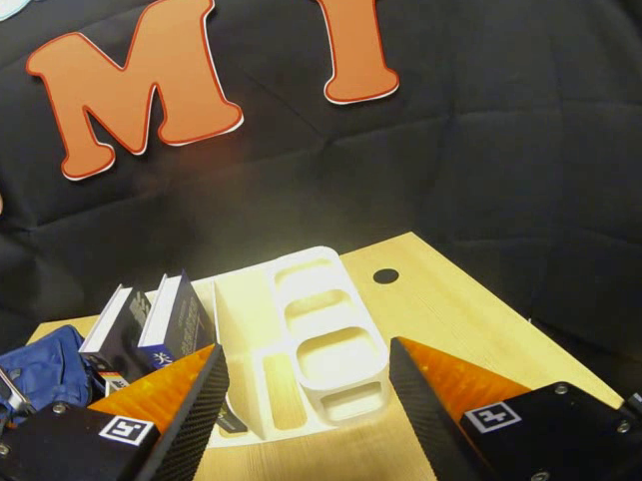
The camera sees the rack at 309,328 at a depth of 0.349 meters.
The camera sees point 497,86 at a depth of 0.536 meters.
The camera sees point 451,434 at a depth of 0.070 meters.
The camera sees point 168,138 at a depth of 0.456 meters.
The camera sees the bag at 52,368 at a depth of 0.359 meters.
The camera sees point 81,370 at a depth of 0.357 meters.
